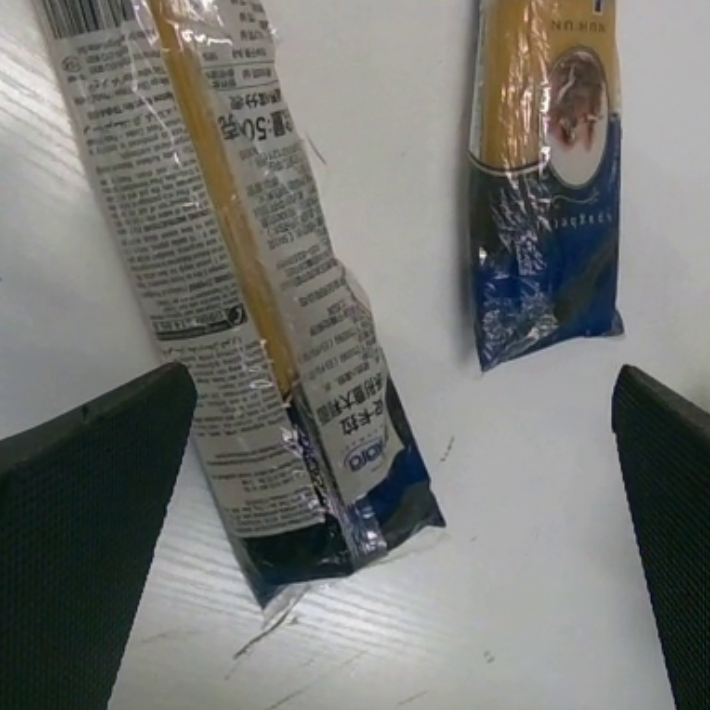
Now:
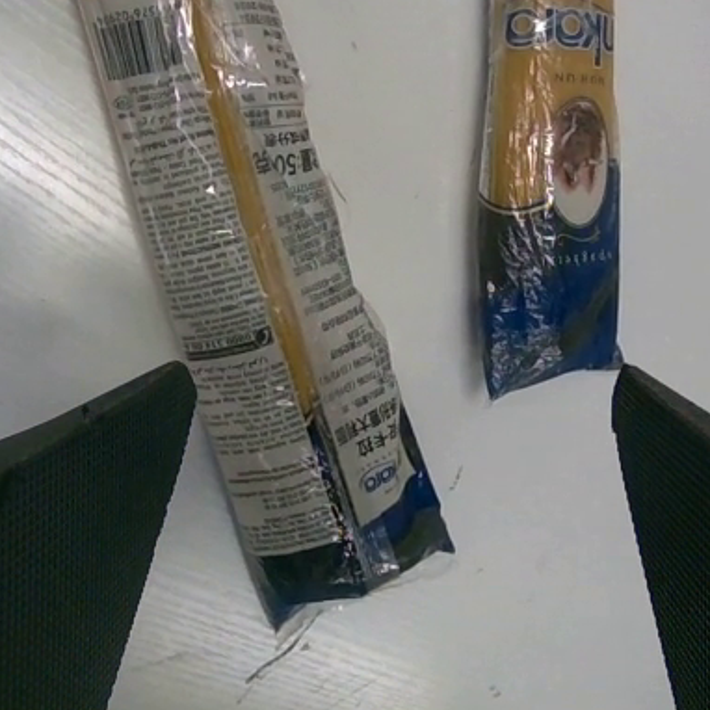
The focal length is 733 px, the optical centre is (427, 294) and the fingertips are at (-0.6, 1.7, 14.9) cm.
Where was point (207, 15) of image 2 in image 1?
out of view
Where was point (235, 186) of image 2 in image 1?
[199, 154]
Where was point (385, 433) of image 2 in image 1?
[371, 410]
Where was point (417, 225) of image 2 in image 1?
[403, 187]
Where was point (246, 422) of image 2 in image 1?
[221, 404]
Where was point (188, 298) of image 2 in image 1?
[154, 275]
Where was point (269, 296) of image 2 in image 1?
[242, 272]
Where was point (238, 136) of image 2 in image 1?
[201, 99]
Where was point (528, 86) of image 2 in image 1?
[522, 35]
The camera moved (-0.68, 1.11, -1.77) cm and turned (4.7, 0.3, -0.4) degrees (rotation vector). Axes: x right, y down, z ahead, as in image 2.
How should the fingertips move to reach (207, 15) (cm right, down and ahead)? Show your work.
In image 1: out of view, so can't triangulate
Depth ≈ 23.2 cm
Right of the camera = (x − centre x) × depth / focal length = (207 − 427) × 23.2 / 733 = -7.0 cm
Down from the camera = (y − centre y) × depth / focal length = (15 − 294) × 23.2 / 733 = -8.8 cm
Offset = (right, down, depth) − fingertips = (-7.0, -8.8, 23.2) − (-0.6, 1.7, 14.9) = (-6.4, -10.5, 8.3) cm
If I closed now, would that point be between the fingertips? no
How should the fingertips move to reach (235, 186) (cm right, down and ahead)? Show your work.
In image 1: (199, 154)
Lens distortion: small
Without the rotation = (199, 154) rotated by (-4.7, -0.3, 0.4) degrees = (198, 214)
Parallax in x = 198 − 235 = -37 px
Pixels from centre = 198 − 427 = -229 px
Depth = (focal length × move right − pixels from centre × move ahead) / parallax = (733 × (-0.68) − (-229) × (-1.77)) / (-37) = (-498.44 − 405.33) / (-37) = -903.77 / (-37) = 24.4 cm
Right of the camera = (x − centre x) × depth / focal length = (235 − 427) × 24.4 / 733 = -6.4 cm
Down from the camera = (y − centre y) × depth / focal length = (186 − 294) × 24.4 / 733 = -3.6 cm
Offset = (right, down, depth) − fingertips = (-6.4, -3.6, 24.4) − (-0.6, 1.7, 14.9) = (-5.8, -5.3, 9.5) cm
If I closed now, would that point be between the fingertips? no
